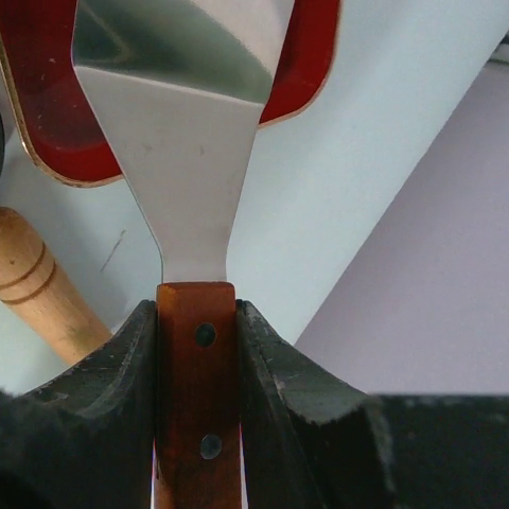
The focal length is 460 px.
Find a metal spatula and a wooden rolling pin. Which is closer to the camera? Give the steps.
Metal spatula: pixel (175, 58), depth ≈ 12.1 cm
Wooden rolling pin: pixel (3, 251), depth ≈ 17.2 cm
Comparison: 12.1 < 17.2
Answer: metal spatula
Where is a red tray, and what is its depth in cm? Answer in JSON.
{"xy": [32, 23], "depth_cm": 15.8}
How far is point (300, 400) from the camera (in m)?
0.07
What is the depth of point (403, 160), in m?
0.38
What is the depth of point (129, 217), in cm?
23.4
